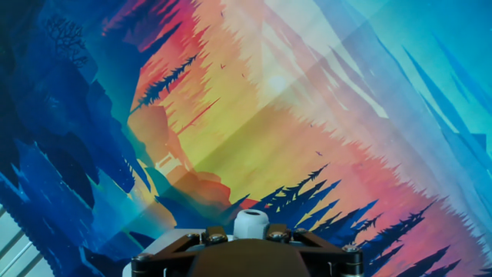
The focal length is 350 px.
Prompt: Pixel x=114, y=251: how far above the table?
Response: 0.0 cm.

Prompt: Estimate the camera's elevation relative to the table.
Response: 42.4 cm.

